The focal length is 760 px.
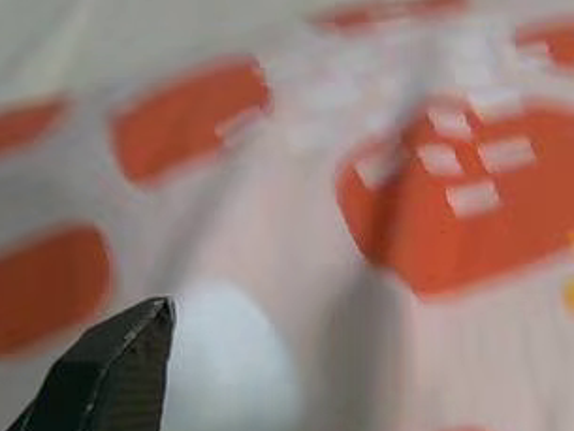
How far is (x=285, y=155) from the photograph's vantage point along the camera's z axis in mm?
219

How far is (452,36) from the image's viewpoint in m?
0.25

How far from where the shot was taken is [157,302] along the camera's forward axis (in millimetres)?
111

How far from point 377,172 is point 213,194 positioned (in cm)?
4.8

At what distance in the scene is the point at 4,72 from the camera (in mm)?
464

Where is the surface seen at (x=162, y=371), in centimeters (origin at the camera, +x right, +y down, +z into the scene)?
(-1.7, 2.2, 10.8)

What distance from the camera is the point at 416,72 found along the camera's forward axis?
240 mm

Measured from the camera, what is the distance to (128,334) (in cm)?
9.8

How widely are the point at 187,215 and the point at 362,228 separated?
0.05m

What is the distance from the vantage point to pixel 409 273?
20.6cm

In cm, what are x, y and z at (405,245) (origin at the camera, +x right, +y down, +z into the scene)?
(3.3, 0.8, 20.9)

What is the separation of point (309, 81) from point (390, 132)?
2.9 cm

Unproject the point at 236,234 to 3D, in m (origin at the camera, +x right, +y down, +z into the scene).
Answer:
(-0.013, 0.005, 0.205)

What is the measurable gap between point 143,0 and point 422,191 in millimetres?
341

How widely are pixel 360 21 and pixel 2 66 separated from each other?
0.926ft

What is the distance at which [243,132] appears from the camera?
220mm

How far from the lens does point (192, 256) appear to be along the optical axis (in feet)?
0.65
